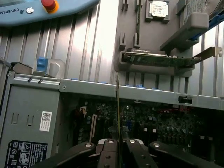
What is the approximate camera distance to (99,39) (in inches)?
14.28

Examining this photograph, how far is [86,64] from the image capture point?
1.163 feet

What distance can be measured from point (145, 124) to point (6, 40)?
16.23 inches

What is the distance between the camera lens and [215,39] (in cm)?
38.1

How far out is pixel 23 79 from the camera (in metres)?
0.183

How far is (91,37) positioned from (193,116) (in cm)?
32.8

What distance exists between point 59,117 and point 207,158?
356 millimetres

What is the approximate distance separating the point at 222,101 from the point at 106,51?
264 mm

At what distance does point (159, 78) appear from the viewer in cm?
36.3

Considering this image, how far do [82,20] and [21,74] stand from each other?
9.62 inches

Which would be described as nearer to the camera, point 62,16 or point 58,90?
point 58,90

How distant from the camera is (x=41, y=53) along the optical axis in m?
0.353

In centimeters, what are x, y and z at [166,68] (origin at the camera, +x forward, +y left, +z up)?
(36.2, -14.5, 4.5)

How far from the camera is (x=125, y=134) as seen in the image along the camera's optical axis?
130 mm

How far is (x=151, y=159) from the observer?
80mm

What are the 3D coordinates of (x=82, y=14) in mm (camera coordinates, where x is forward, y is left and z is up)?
(368, 79, 190)

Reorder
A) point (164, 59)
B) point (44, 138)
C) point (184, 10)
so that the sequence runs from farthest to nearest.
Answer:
1. point (184, 10)
2. point (164, 59)
3. point (44, 138)

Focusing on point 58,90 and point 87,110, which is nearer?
point 58,90

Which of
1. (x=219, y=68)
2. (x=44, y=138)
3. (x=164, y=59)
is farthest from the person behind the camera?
(x=219, y=68)

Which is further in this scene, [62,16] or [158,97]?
[62,16]

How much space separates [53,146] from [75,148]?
119mm

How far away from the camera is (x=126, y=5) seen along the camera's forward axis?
1.160 ft

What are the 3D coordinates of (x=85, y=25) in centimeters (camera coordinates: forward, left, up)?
(36.5, 6.9, 16.0)
